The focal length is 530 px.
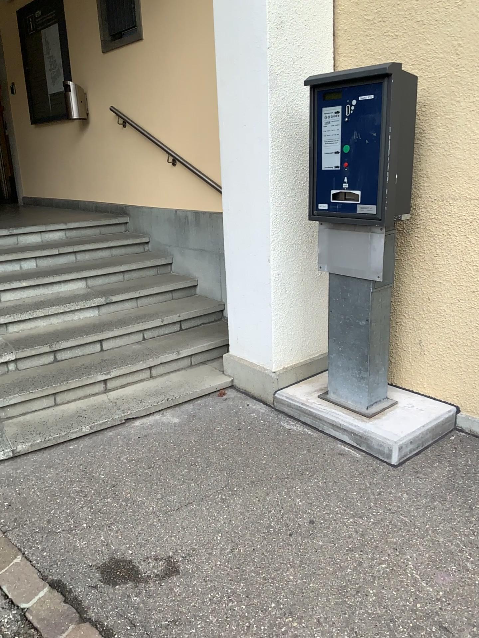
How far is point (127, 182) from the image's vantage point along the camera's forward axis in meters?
4.69

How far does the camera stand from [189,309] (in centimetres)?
397

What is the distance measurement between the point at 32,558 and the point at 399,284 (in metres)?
2.18

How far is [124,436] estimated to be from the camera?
283 centimetres

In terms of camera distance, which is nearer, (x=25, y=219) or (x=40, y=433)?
(x=40, y=433)

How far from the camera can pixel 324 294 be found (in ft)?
10.3

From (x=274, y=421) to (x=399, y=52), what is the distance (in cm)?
201

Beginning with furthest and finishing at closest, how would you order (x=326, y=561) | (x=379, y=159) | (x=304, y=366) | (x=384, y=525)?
(x=304, y=366) > (x=379, y=159) > (x=384, y=525) > (x=326, y=561)

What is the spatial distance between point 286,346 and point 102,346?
1.23m

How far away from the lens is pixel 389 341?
3.03 metres

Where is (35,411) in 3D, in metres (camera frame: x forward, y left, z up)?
(2.92, 1.12, -0.55)

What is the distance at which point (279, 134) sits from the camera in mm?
2793

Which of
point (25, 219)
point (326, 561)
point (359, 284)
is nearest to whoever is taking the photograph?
point (326, 561)

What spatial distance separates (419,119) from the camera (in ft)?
8.52

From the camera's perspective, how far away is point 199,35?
3.68 meters

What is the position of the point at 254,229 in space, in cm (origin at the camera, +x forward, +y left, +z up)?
(295, -9, 46)

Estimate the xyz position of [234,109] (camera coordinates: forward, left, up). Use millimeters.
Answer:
(2859, 21, 1092)

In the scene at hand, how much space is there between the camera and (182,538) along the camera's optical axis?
2100 millimetres

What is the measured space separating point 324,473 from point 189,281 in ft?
7.09

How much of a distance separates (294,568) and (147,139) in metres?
3.55

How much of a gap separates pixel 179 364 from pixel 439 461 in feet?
5.51

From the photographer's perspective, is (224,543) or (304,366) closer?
(224,543)

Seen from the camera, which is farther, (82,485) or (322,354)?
(322,354)
